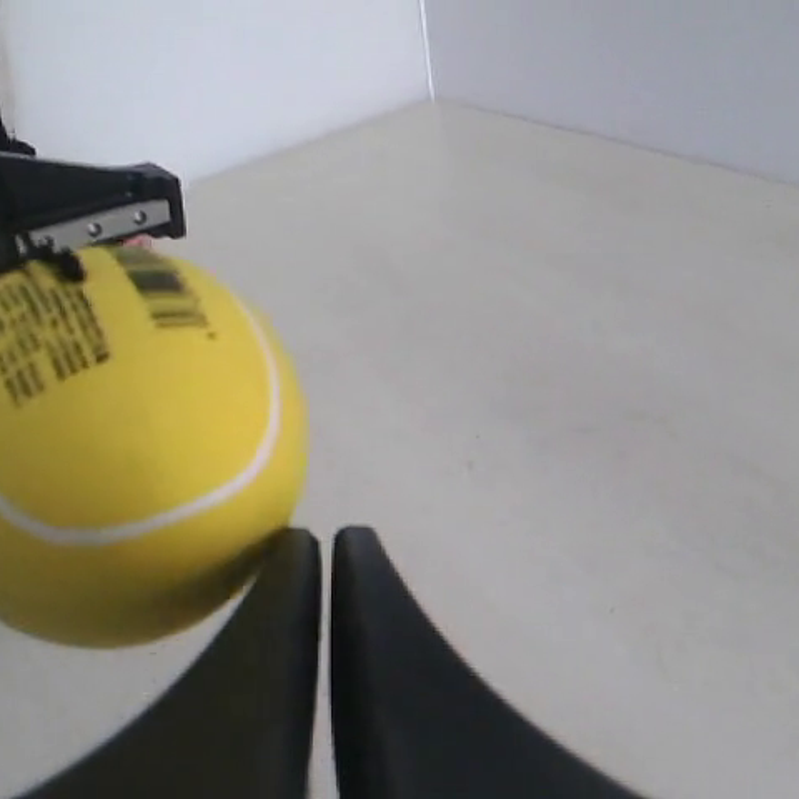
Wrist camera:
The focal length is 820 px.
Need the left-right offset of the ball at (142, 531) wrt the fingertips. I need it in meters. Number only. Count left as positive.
+0.024
